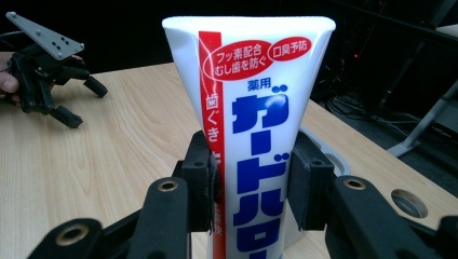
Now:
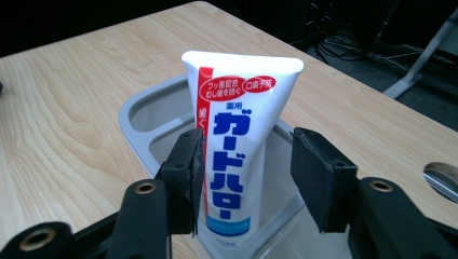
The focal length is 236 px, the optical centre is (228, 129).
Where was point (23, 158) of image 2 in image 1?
[120, 139]
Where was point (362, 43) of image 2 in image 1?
[367, 106]
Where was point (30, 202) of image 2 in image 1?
[128, 166]
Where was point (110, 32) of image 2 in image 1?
[174, 66]
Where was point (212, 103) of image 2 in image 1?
moved
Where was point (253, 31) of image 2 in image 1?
hidden
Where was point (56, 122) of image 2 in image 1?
[140, 121]
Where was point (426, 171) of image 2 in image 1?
[393, 196]
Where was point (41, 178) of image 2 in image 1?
[133, 153]
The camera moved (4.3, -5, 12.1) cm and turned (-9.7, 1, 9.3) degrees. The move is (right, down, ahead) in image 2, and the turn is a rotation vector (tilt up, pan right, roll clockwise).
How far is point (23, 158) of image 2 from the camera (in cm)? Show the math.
Match in image 1: (120, 139)
Lens distortion: small
Corrected for the turn = (120, 139) rotated by (9.7, -1, -9.3) degrees = (115, 117)
Shift in x = 115 - 23 = 92 px
Pixels from centre = 115 - 228 = -113 px
Depth = (focal length * move right - pixels from centre * move ahead) / shift = (236 * 4.3 - (-113) * 12.1) / 92 = (1014.8 - (-1367.3)) / 92 = 2382.1 / 92 = 25.9 cm
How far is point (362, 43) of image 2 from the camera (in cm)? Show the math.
Match in image 1: (367, 106)
Lens distortion: small
Corrected for the turn = (367, 106) rotated by (9.7, -1, -9.3) degrees = (358, 42)
Shift in x = 358 - 362 = -4 px, too small to triangulate
Depth ≈ 161.1 cm
